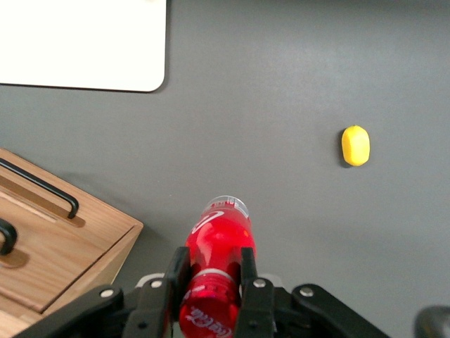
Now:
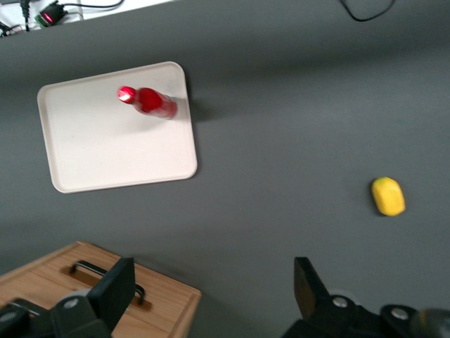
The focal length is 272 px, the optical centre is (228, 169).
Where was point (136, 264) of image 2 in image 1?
[70, 184]
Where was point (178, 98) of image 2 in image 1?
out of view
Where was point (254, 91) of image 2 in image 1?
[243, 7]
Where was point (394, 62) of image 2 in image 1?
[386, 11]
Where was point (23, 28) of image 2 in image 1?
out of view
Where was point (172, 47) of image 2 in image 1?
out of view
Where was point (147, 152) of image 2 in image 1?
[106, 51]
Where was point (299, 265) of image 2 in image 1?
on the gripper
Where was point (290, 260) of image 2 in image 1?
[248, 200]
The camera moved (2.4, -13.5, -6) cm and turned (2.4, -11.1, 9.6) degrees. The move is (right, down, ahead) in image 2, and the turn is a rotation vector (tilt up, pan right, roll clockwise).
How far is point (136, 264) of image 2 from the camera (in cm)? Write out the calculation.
Match in image 1: (70, 184)
Lens distortion: small
Without the rotation = (70, 184) rotated by (-2.4, 11.1, -9.6) degrees = (138, 214)
Shift in y = 214 - 264 = -50 px
Pixels from centre = 214 - 169 = 45 px
Depth = (focal length · move down - pixels from centre · move ahead) / shift = (272 · (-13.5) - 45 · (-6)) / (-50) = (-3672 - (-270)) / (-50) = -3402 / (-50) = 68.0 cm
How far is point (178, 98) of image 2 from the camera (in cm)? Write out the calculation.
Match in image 1: out of view, so can't triangulate
Estimated depth ≈ 61.7 cm
